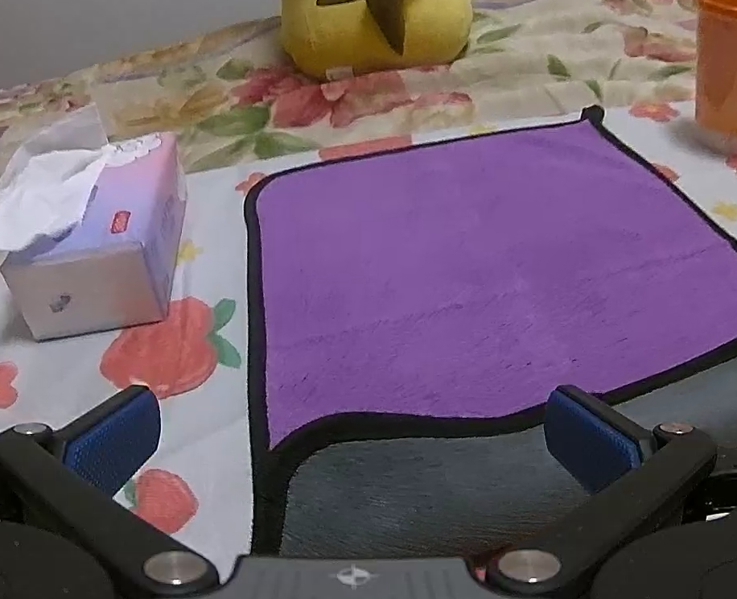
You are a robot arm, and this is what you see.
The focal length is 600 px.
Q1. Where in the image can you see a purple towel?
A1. (479, 260)

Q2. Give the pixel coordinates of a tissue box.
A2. (100, 233)

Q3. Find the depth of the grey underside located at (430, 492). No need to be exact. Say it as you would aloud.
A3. Twenty centimetres

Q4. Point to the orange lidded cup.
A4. (734, 58)

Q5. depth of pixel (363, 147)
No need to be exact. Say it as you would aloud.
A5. Forty-seven centimetres

